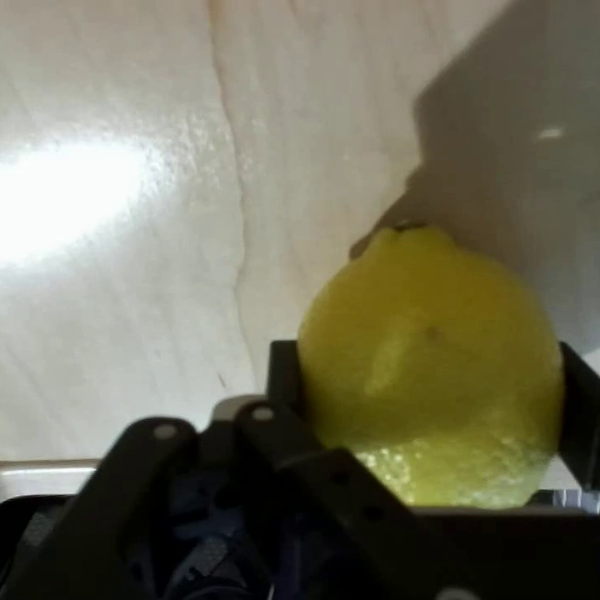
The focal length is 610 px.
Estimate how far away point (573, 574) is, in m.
0.084
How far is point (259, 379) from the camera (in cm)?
20.1
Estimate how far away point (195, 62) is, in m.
0.144
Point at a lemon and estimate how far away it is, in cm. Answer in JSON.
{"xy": [429, 355], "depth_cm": 13.0}
